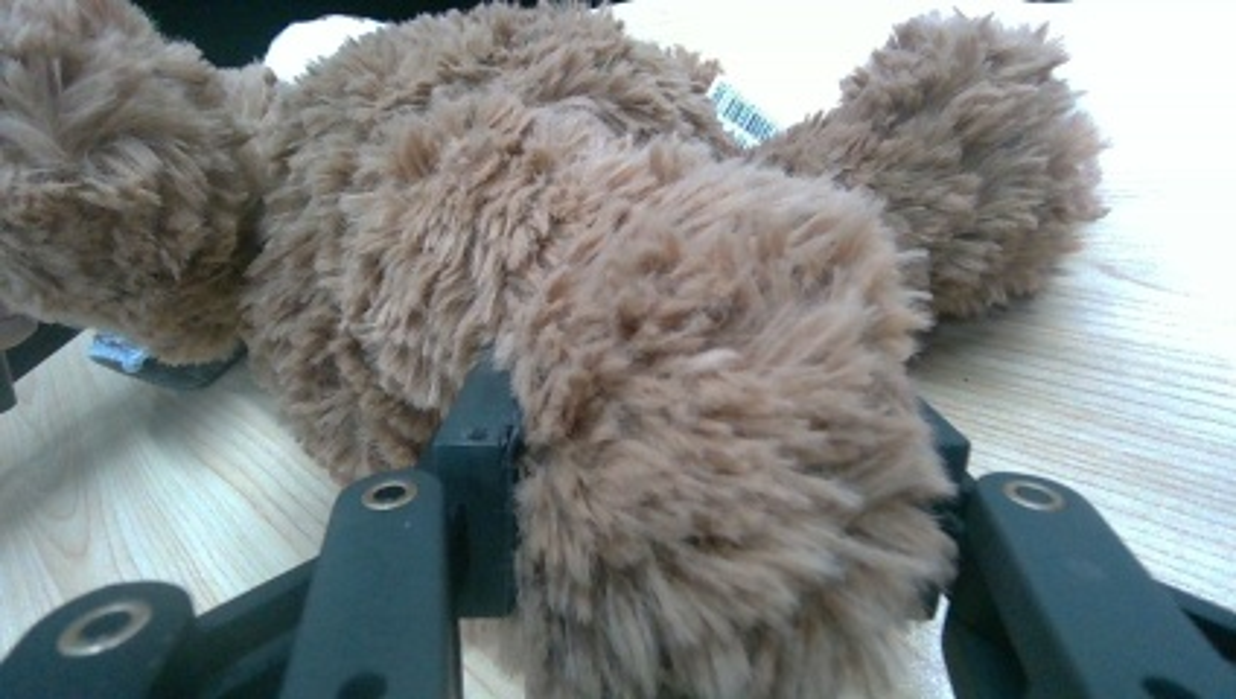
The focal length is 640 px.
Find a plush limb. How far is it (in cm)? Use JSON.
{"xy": [960, 135], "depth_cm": 13.7}
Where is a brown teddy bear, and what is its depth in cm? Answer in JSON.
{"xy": [491, 190], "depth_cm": 9.5}
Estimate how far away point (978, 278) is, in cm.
15.1
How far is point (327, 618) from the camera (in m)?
0.051
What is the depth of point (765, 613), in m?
0.062
